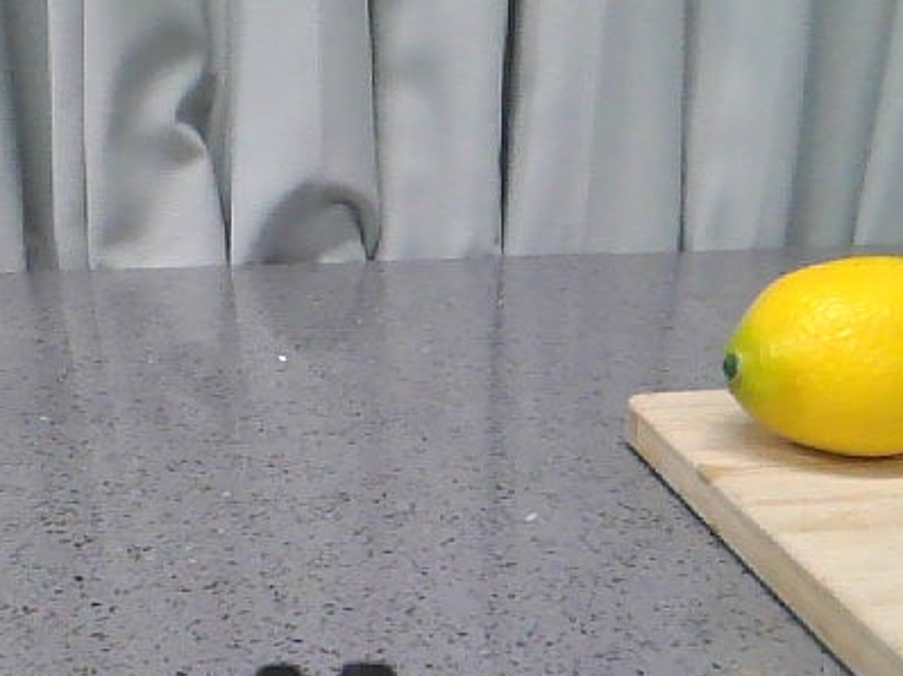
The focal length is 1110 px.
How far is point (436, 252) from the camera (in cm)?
73.4
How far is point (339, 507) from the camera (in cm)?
38.1
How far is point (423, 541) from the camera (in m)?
0.357
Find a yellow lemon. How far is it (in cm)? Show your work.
Pixel: (861, 357)
Edge pixels: (864, 257), (864, 454)
Span in pixels = 454 - 257 = 197 px
Physical span ~ 6.3 cm
Depth = focal length * physical span / span in pixels = 1110 * 6.3 / 197 = 35.5 cm
